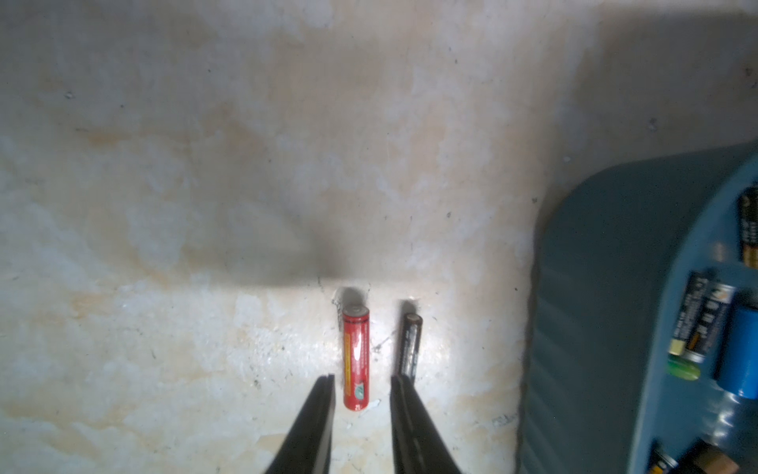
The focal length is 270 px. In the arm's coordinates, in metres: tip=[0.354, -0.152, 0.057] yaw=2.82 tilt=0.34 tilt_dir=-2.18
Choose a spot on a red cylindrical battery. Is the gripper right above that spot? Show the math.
Red cylindrical battery: at (353, 313)
Going straight down, the gripper lands at: (363, 343)
Error right in the picture ≈ -0.004 m
Error up in the picture ≈ 0.013 m
Picture right, in the arm's axes = (cos(yaw), sin(yaw)) = (cos(2.82), sin(2.82)) = (-0.949, 0.316)
Picture up, in the arm's axes = (-sin(yaw), cos(yaw)) = (-0.316, -0.949)
Move = error right × picture right + error up × picture up = -0.004 × (-0.949, 0.316) + 0.013 × (-0.316, -0.949) = (0.000, -0.014) m
Goal = tip + move = (0.354, -0.152) + (0.000, -0.014) = (0.354, -0.166) m
Length of the move = √(0.000² + (-0.014)²) = 0.014 m
Lined up (within 0.02 m)? 0.014 < 0.02, so yes
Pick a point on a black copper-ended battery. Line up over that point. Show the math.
Black copper-ended battery: at (411, 320)
Going straight down, the gripper lands at: (363, 343)
Error right in the picture ≈ 0.024 m
Error up in the picture ≈ 0.008 m
Picture right, in the arm's axes = (cos(yaw), sin(yaw)) = (cos(2.82), sin(2.82)) = (-0.949, 0.316)
Picture up, in the arm's axes = (-sin(yaw), cos(yaw)) = (-0.316, -0.949)
Move = error right × picture right + error up × picture up = 0.024 × (-0.949, 0.316) + 0.008 × (-0.316, -0.949) = (-0.025, 0.000) m
Goal = tip + move = (0.354, -0.152) + (-0.025, 0.000) = (0.329, -0.152) m
Length of the move = √((-0.025)² + 0.000²) = 0.025 m
Lined up before the move (within 0.02 m)? 0.025 ≥ 0.02, so no
